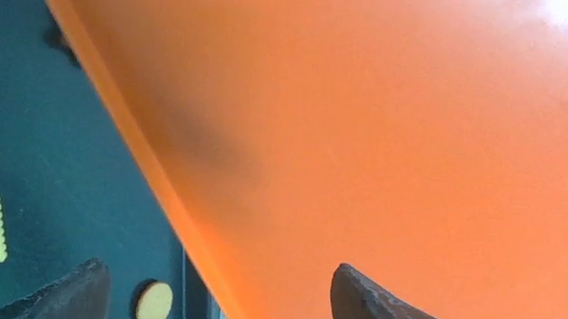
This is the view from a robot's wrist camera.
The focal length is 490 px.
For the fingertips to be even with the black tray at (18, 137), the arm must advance 154 mm.
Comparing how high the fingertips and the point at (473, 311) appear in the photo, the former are higher.
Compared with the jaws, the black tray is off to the left.
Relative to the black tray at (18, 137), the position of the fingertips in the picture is lower.
